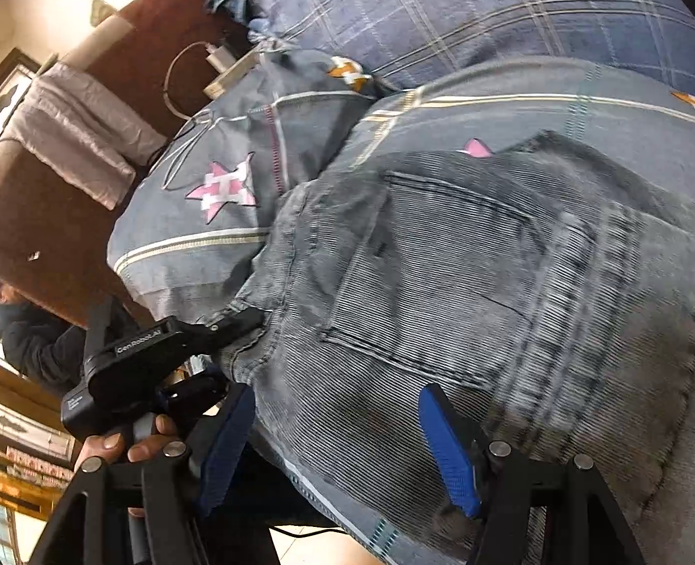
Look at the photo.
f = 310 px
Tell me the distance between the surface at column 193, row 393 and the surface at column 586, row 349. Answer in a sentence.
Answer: The Euclidean distance from the surface at column 193, row 393 to the surface at column 586, row 349 measures 22.3 cm.
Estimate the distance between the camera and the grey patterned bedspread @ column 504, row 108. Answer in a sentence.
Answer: The camera is separated from the grey patterned bedspread @ column 504, row 108 by 25.5 cm.
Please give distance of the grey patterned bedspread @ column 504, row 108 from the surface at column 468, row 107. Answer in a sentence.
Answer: A string stretched from the grey patterned bedspread @ column 504, row 108 to the surface at column 468, row 107 would measure 4.5 cm.
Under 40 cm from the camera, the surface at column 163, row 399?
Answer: yes
